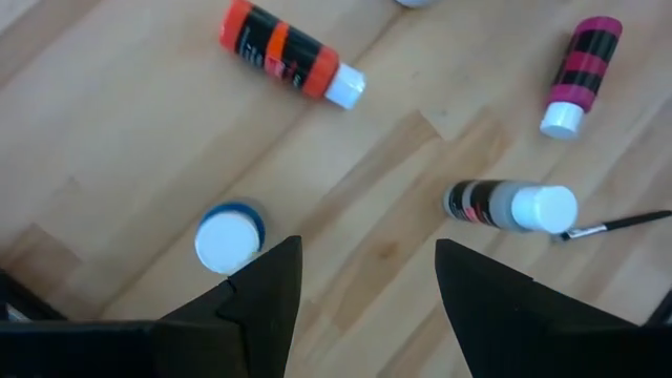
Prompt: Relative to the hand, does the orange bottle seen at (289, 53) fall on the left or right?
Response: left

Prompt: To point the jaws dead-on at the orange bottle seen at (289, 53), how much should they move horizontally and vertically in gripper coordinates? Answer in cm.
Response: Move 4.2 centimeters left and 6.5 centimeters up.

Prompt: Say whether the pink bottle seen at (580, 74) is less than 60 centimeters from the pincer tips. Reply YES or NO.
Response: YES

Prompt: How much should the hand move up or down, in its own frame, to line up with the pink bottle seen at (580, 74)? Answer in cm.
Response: The gripper should go 5.2 centimeters up.

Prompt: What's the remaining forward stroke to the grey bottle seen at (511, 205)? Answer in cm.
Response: 8.8 centimeters from the fingertips.

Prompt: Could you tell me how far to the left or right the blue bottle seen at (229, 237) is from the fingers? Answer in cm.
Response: It comes to 5.9 centimeters left.

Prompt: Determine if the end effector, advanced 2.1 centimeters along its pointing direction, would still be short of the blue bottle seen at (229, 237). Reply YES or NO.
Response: YES

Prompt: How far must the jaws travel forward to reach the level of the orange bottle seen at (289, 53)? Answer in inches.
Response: 5.4 inches or so.

